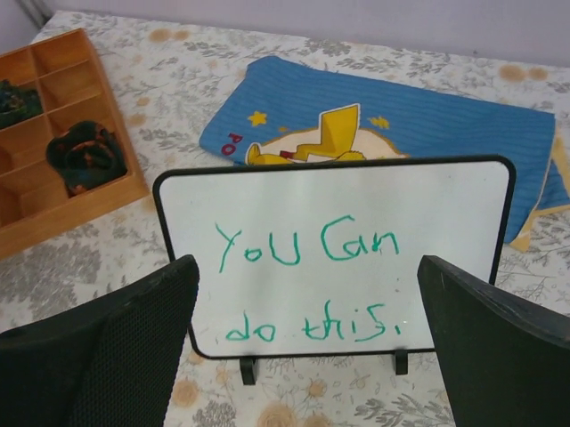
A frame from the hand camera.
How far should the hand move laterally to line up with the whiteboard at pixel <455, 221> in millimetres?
Right: 123 millimeters.
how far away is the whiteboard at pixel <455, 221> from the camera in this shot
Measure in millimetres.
329 millimeters.
